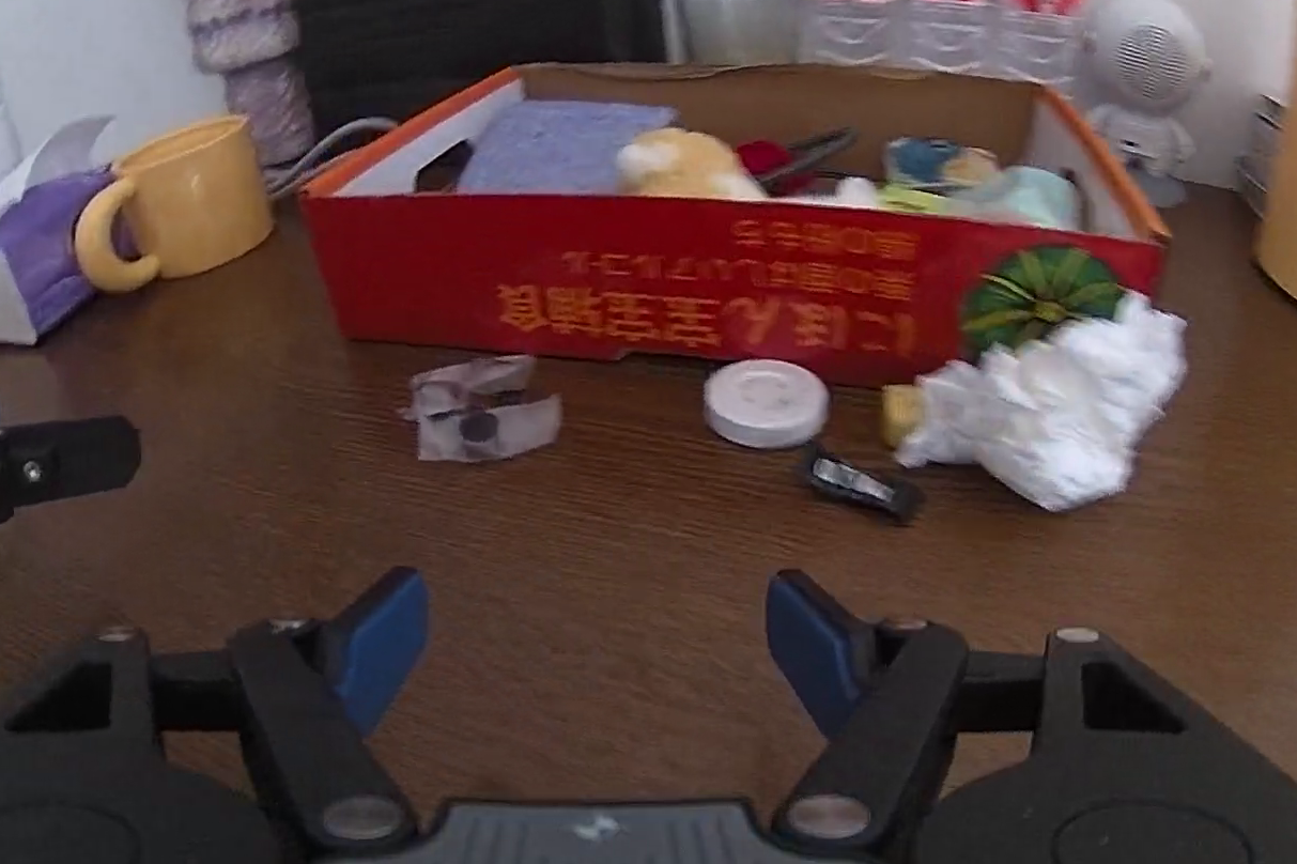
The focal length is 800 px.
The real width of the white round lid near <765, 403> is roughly 1.6 inches.
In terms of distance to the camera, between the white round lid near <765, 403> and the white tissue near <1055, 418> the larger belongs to the white round lid.
